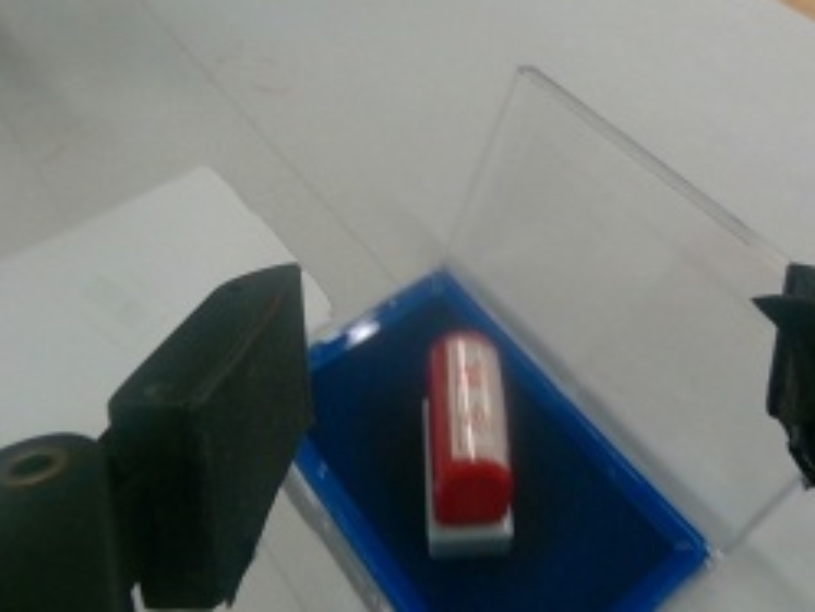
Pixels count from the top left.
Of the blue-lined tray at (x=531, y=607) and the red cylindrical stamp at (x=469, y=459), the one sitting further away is the blue-lined tray.
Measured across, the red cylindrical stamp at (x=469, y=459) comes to 1.9 centimeters.
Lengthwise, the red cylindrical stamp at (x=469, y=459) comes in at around 5.0 centimeters.
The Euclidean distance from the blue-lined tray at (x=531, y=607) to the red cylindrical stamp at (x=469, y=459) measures 5.9 centimeters.
